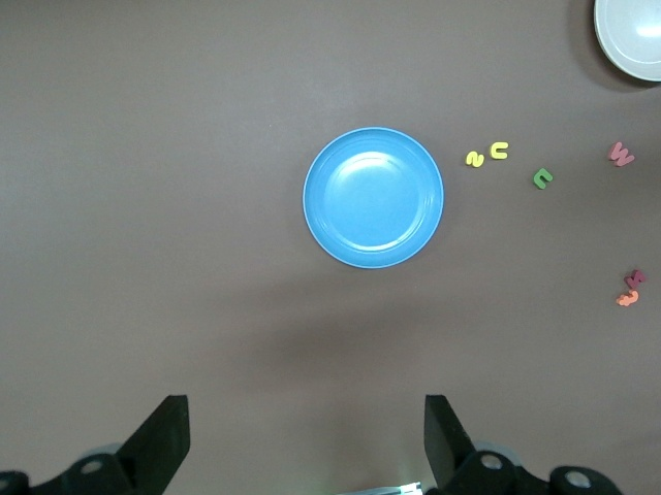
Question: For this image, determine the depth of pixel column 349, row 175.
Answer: Approx. 0.58 meters

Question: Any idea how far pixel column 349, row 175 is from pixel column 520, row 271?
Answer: Approx. 0.30 meters

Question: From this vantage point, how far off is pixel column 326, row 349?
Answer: Approx. 0.63 meters

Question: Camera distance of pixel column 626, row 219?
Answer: Approx. 0.60 meters

